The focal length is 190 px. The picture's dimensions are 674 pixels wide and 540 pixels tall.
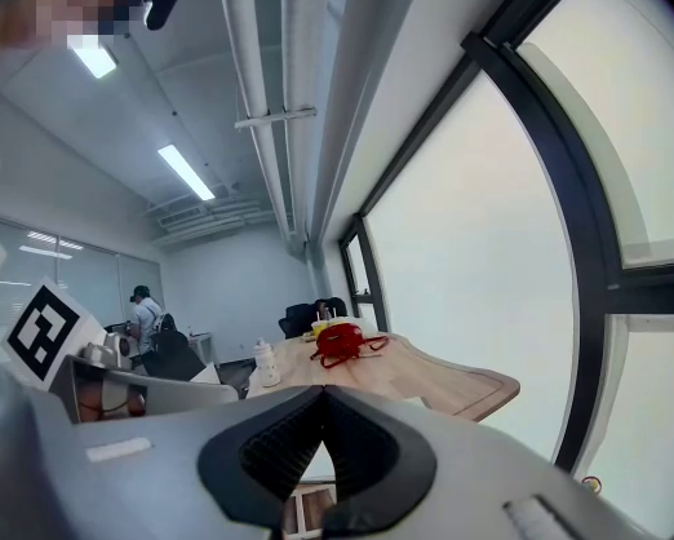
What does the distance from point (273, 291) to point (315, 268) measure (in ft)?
3.12

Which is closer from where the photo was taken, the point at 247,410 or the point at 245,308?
the point at 247,410

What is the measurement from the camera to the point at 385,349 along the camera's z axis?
830 millimetres

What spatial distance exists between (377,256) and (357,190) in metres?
0.68

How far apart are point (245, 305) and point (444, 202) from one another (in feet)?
11.51

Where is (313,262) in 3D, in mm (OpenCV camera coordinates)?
(-414, -127, 3368)

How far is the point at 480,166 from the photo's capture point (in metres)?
0.66

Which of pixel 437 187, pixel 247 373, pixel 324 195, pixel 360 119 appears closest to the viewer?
pixel 360 119

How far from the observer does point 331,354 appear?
31.16 inches

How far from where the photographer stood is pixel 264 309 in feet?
11.29

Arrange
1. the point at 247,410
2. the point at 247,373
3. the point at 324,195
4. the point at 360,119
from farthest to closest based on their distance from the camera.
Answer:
the point at 247,373, the point at 324,195, the point at 360,119, the point at 247,410

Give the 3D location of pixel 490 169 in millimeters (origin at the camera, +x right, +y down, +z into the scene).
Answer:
(595, -399, 619)

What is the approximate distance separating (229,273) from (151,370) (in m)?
3.04

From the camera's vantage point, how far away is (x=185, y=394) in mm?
96

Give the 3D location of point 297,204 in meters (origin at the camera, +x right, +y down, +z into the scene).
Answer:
(-0.393, -0.668, 1.921)

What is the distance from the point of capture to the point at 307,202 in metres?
2.12

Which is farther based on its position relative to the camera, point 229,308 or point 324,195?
point 229,308

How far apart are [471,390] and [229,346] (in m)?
3.91

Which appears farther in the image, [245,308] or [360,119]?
[245,308]

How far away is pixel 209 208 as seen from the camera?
10.238ft

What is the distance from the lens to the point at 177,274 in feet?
10.62

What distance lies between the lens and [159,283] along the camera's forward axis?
2949 millimetres

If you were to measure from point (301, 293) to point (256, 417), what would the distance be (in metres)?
3.61
